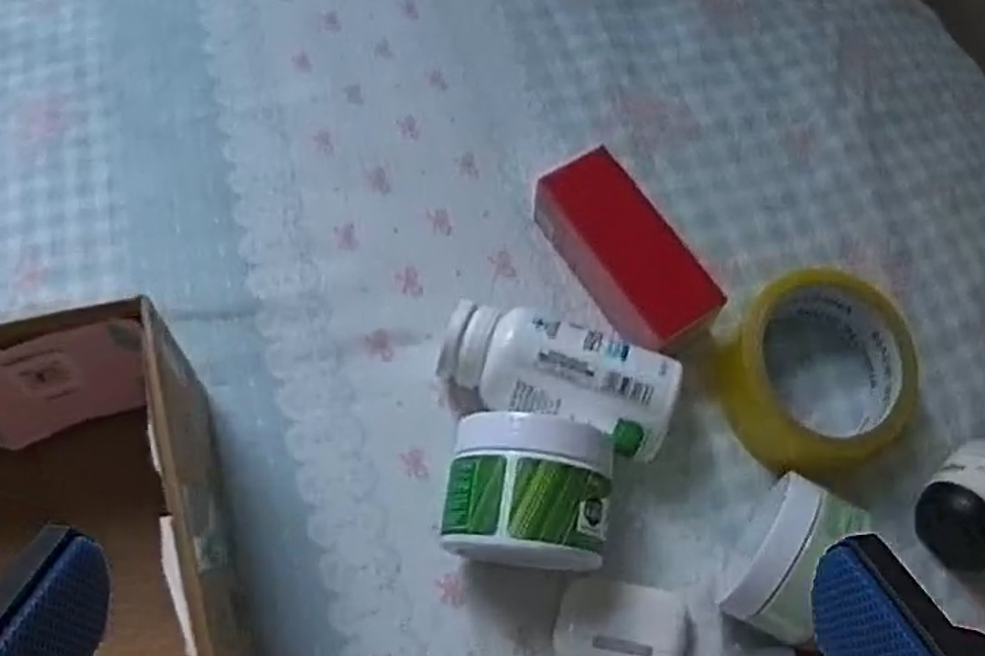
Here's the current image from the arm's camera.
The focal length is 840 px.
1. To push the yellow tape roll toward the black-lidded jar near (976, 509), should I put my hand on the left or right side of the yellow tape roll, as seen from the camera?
left
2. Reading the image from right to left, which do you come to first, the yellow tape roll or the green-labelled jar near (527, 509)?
the yellow tape roll
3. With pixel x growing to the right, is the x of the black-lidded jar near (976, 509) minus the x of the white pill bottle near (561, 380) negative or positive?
positive
